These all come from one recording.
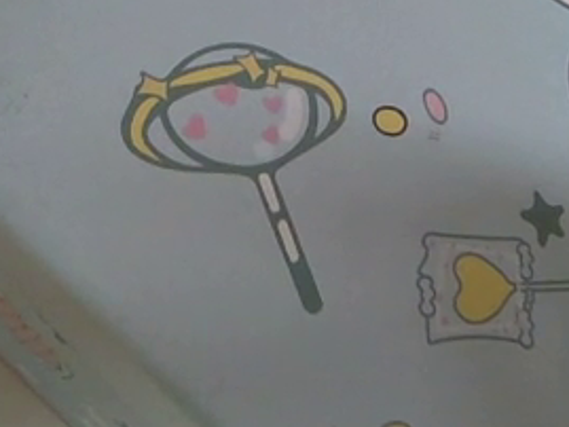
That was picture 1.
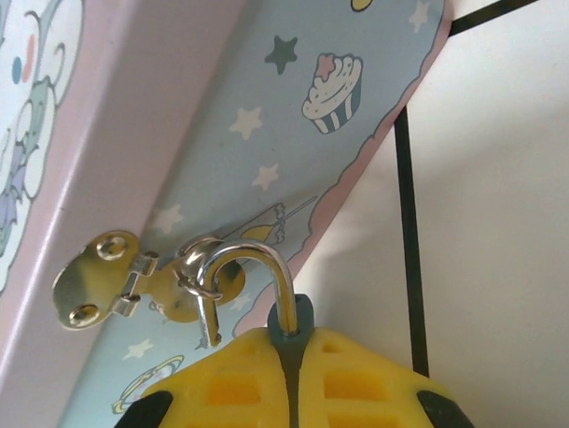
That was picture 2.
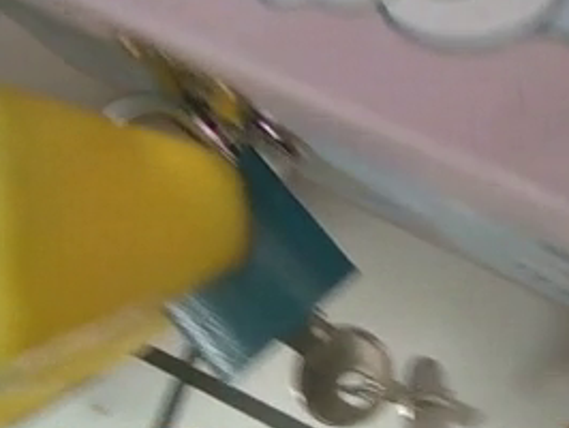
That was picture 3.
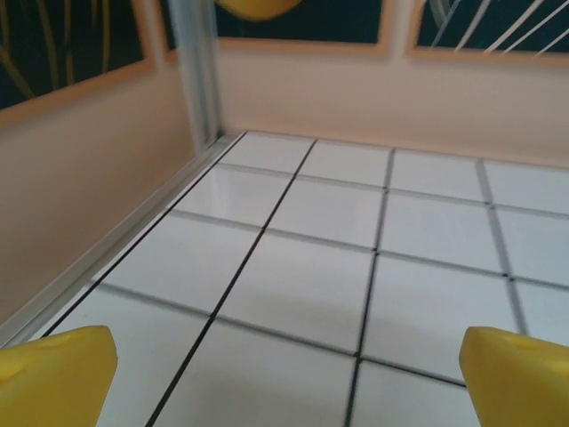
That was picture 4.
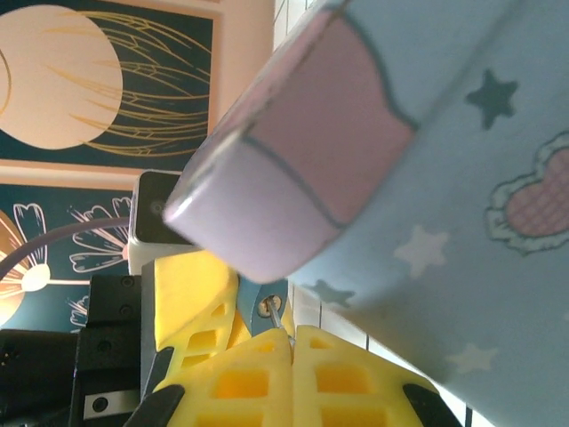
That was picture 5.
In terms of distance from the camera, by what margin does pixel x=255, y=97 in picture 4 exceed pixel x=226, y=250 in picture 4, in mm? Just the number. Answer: 210
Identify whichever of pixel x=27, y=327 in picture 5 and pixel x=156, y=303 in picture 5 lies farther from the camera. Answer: pixel x=27, y=327 in picture 5
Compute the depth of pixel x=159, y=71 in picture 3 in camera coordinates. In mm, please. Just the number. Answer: 119
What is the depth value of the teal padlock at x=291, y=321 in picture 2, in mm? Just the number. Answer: 85
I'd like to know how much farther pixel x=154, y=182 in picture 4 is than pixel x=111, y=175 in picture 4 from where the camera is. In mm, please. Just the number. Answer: 72
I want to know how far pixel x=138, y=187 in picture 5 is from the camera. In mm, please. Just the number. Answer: 195
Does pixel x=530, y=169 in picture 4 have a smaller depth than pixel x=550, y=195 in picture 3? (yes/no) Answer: No.
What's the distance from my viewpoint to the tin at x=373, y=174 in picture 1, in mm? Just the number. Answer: 83
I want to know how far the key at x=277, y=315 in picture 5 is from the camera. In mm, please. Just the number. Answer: 113
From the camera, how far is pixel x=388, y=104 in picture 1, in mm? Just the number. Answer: 85
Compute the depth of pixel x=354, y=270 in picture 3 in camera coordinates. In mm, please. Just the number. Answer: 123
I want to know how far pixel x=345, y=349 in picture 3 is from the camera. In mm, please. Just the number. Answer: 123
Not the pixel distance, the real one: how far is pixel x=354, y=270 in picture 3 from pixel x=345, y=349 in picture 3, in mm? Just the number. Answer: 11
